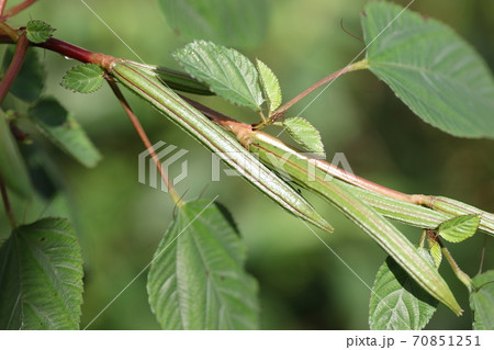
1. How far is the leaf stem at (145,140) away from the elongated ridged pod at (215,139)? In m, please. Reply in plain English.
It's about 0.033 m.
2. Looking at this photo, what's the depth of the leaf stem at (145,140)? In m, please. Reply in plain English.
The leaf stem at (145,140) sits about 0.241 m away.
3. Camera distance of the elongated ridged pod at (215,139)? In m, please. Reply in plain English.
I'd say 0.218 m.
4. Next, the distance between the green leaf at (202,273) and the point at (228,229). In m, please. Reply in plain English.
Around 0.018 m.
